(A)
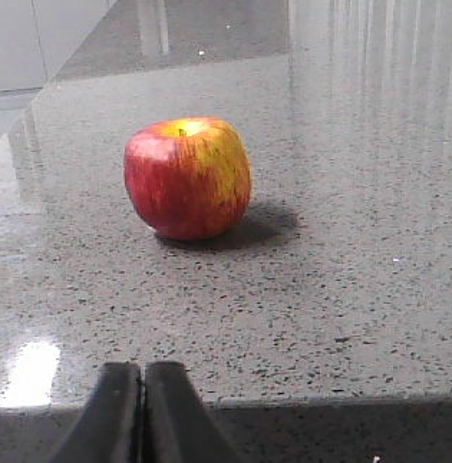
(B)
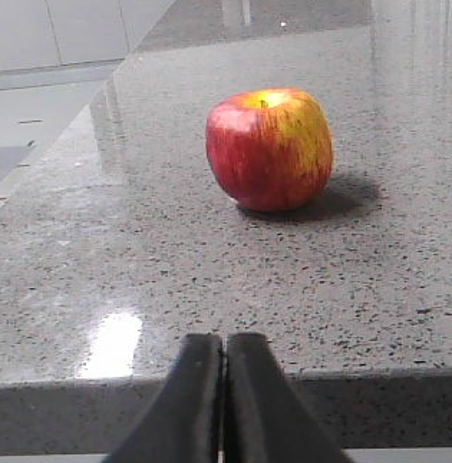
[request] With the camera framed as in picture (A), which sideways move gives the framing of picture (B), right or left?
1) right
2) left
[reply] 2)
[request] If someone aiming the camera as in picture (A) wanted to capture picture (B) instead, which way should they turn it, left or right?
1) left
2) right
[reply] 1)
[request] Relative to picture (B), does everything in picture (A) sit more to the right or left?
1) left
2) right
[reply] 1)
